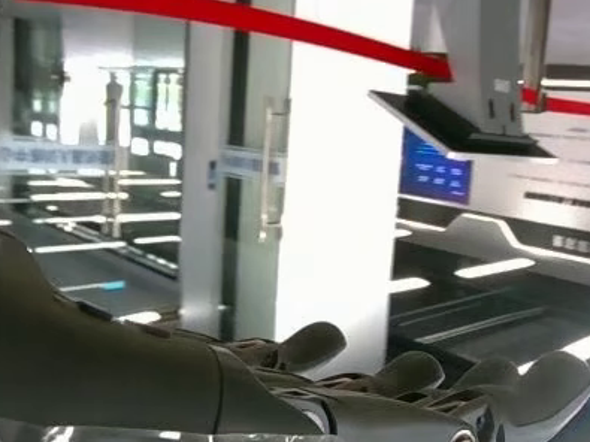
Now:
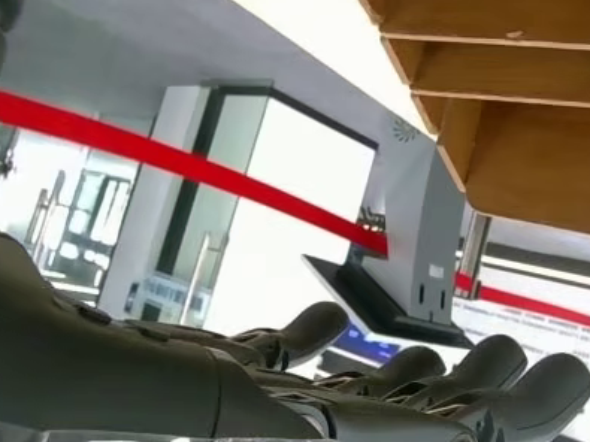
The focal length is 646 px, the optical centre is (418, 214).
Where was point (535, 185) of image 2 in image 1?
out of view
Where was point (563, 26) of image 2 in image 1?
out of view
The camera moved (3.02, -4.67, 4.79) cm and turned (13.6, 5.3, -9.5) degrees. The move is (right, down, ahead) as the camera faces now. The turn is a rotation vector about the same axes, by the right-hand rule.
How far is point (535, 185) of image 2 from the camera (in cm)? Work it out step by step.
Same point in image 1: out of view, so can't triangulate
Depth ≈ 23.9 cm
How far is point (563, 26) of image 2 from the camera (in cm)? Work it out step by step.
Same point in image 1: out of view, so can't triangulate
Depth ≈ 16.9 cm
